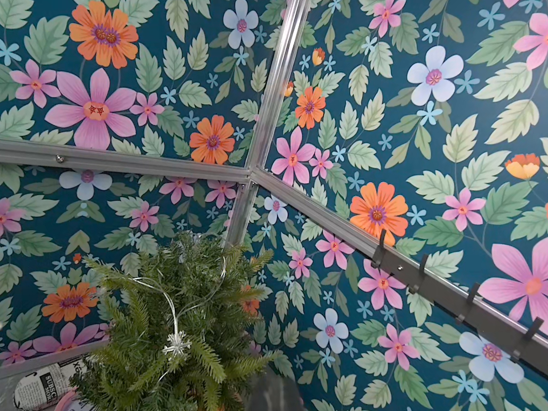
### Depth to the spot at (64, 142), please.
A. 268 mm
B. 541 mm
B

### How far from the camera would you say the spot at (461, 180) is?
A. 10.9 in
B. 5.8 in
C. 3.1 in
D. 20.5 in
D

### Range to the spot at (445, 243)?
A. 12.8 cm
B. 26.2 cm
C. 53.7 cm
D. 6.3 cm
C

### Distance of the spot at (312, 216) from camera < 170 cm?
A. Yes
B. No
A

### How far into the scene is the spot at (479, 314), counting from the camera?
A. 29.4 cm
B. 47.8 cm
B

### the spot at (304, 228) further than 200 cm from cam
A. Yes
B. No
B

